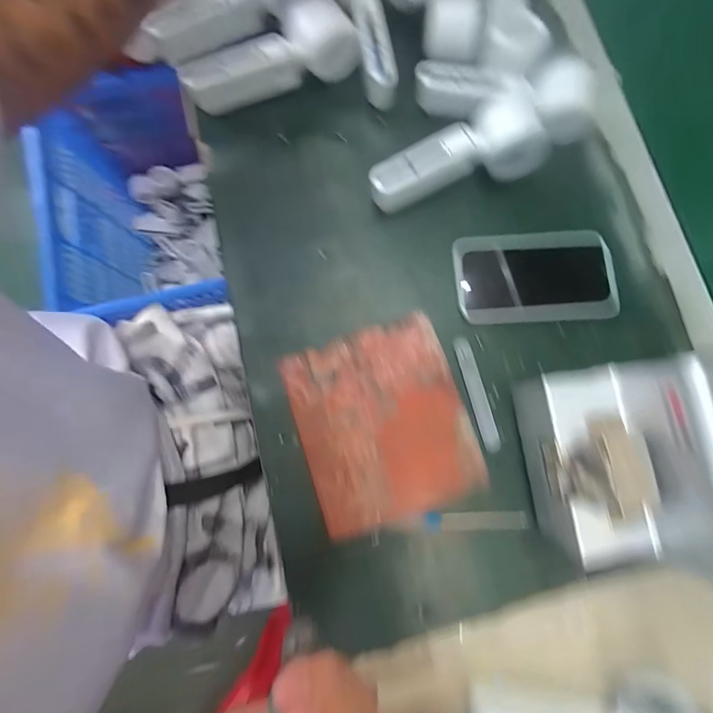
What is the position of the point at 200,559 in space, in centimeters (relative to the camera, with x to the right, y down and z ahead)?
(-16.4, 21.4, 46.9)

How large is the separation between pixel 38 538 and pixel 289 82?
1.379 feet

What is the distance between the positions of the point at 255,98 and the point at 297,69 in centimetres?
5.1

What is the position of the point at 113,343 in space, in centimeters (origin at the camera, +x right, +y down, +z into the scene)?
(-27.0, -1.8, 48.1)

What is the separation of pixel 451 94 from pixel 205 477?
0.466 m

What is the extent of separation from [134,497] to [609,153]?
537mm

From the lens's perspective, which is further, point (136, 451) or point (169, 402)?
point (169, 402)

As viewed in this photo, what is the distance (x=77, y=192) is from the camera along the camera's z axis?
33.57 inches

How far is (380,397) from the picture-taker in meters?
0.328

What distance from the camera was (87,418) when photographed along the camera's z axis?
0.349 m

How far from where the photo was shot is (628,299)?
1.175 feet

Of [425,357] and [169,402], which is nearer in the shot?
[425,357]

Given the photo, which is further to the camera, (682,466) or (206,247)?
(206,247)

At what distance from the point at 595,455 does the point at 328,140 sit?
0.365 meters

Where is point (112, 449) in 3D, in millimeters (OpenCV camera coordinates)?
(-201, 75, 363)

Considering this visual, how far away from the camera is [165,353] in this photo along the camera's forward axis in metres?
0.505

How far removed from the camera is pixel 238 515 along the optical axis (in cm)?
50.7

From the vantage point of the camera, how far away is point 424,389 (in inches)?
12.76

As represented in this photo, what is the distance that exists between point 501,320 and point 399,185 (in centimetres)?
15.3

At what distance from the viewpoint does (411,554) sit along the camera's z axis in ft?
1.135

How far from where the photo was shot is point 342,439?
327 millimetres

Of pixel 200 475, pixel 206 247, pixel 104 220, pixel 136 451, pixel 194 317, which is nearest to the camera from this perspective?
pixel 136 451

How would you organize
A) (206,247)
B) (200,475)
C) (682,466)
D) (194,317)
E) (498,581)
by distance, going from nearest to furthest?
1. (682,466)
2. (498,581)
3. (200,475)
4. (194,317)
5. (206,247)
